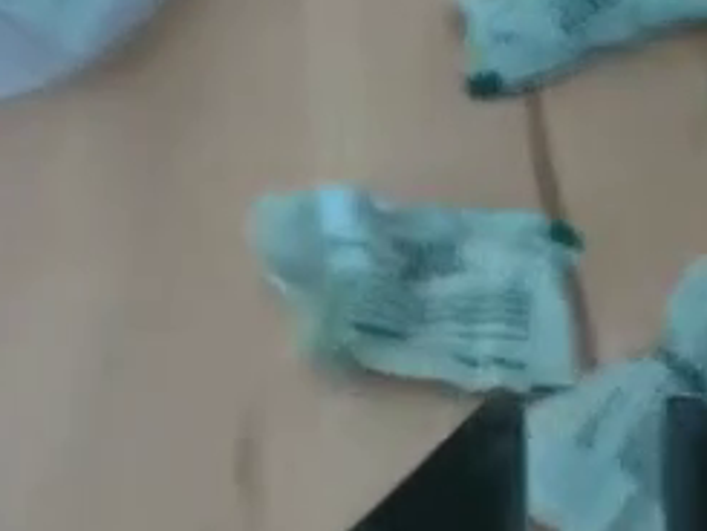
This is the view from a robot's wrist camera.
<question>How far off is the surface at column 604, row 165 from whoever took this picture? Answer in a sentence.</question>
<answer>It's about 6.5 inches away.</answer>
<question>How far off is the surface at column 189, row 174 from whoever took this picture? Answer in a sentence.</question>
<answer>It's about 7.0 inches away.</answer>
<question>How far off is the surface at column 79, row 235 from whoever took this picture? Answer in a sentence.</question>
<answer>It's about 6.8 inches away.</answer>
